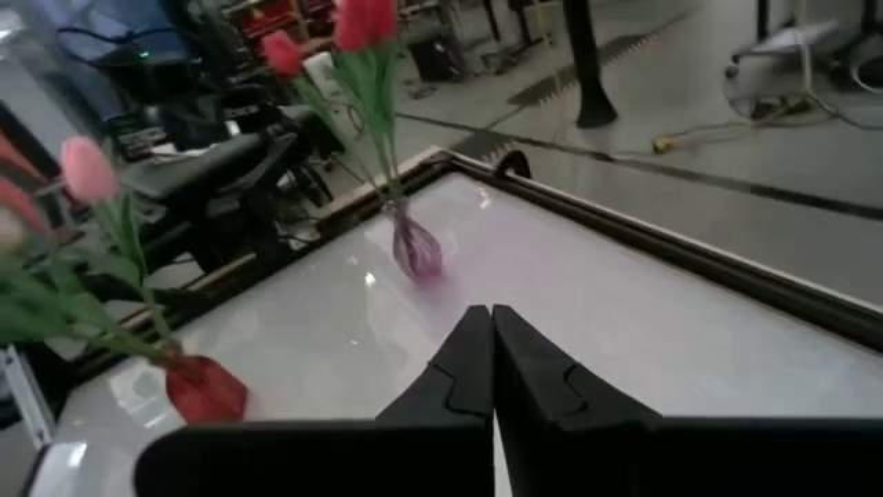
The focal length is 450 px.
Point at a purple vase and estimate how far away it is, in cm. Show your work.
Pixel: (415, 243)
Edges: (393, 254), (425, 230)
Apparent span = √((425 − 393)² + (254 − 230)²) = 40 px
True span ≈ 5.3 cm
Distance = focal length × true span ÷ apparent span = 450 × 5.3 ÷ 40 = 59.6 cm
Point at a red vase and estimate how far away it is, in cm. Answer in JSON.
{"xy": [207, 392], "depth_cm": 48.3}
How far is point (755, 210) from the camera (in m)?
1.726
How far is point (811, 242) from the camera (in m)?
1.499
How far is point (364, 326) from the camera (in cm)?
56.3
